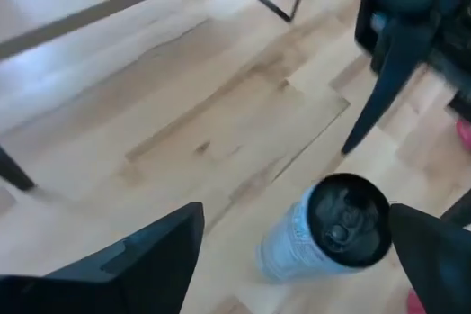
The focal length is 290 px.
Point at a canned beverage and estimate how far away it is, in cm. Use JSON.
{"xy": [328, 238], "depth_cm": 16.1}
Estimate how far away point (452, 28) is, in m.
0.163
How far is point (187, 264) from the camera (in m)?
0.091
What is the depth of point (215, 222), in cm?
30.1
